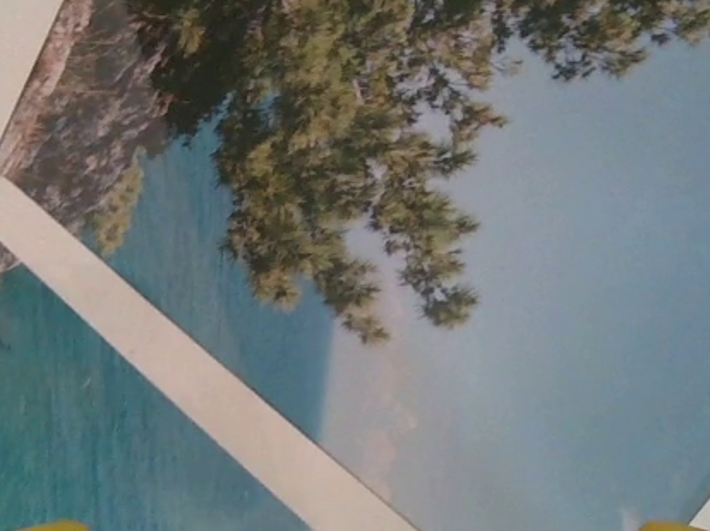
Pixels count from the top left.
d(pixel <547, 401>, pixel <463, 499>) (inches) = 1.6
camera depth of pixel <36, 40> (inches) = 11.8
pixel <431, 418> depth estimate (inches) = 8.4
pixel <482, 132> camera depth (inches) = 8.3
more distant of pixel <547, 401> / pixel <338, 310> = pixel <338, 310>
pixel <664, 19> ↔ pixel <431, 418> distance (inches) = 5.4
sensor-to-pixel <664, 19> distance (inches) = 7.6
pixel <463, 499> distance to camera (inches) = 8.1
